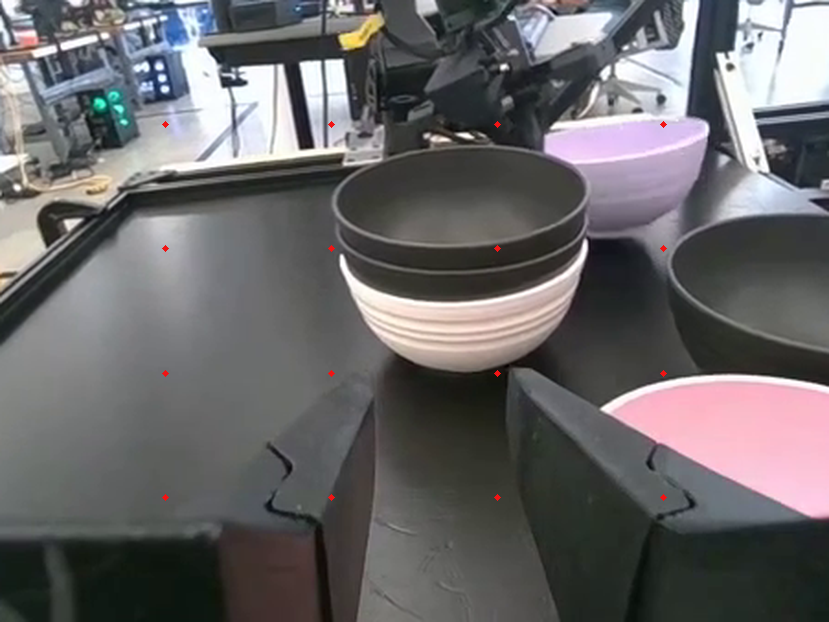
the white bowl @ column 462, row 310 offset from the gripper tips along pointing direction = 0.190 m
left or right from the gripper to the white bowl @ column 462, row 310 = right
